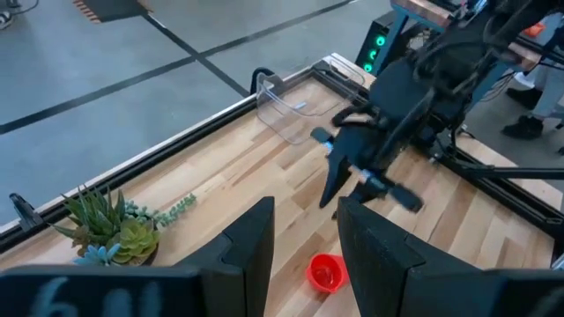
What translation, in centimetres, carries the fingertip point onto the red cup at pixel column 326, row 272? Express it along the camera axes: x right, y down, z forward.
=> (6.4, 17.6, 38.6)
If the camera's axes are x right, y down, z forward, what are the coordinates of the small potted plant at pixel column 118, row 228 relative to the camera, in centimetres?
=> (-23.7, 9.7, 40.5)
